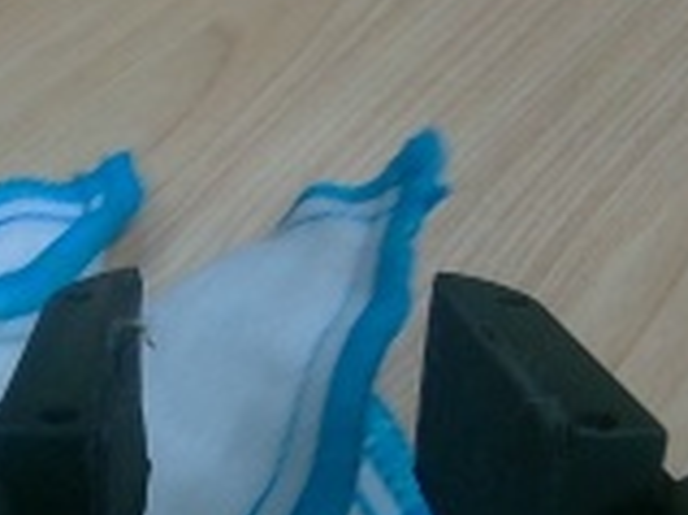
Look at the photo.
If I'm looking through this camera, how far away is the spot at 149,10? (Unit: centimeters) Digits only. 21.0
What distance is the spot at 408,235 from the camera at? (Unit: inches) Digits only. 7.0
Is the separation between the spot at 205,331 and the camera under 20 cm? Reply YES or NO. YES
